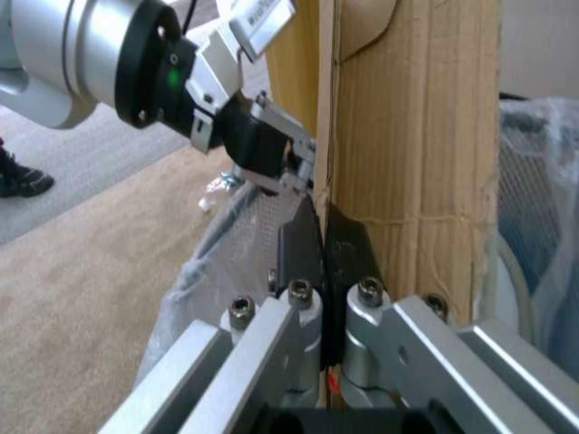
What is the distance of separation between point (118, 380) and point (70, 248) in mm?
532

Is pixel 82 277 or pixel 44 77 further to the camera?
pixel 82 277

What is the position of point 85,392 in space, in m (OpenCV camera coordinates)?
(-0.435, 0.282, 0.616)

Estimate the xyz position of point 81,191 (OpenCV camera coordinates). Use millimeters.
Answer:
(-841, -77, 1171)

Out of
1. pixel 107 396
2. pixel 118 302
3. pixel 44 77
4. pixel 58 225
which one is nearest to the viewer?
pixel 44 77

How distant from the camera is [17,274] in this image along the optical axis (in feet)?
3.005

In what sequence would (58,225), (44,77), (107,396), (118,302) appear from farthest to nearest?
(58,225) → (118,302) → (107,396) → (44,77)

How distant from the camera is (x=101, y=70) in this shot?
17.2cm

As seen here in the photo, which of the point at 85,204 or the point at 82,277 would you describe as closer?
the point at 82,277

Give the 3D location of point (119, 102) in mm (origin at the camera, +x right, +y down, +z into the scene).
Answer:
(-107, -53, 181)

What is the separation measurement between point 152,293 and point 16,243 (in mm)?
679

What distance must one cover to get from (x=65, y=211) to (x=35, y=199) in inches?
9.88

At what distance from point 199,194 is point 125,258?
279mm

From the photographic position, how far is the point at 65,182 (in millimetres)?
1230

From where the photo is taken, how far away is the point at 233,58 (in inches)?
7.34

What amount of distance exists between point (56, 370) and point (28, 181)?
798 millimetres

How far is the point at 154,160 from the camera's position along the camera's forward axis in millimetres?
1253

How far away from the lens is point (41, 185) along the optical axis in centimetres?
120.4

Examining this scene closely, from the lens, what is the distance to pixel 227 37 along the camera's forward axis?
0.186m

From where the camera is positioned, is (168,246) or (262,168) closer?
(262,168)

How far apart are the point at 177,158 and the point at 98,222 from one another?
1.164ft

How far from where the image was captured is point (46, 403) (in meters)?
0.622

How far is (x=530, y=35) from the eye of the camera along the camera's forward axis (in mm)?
817
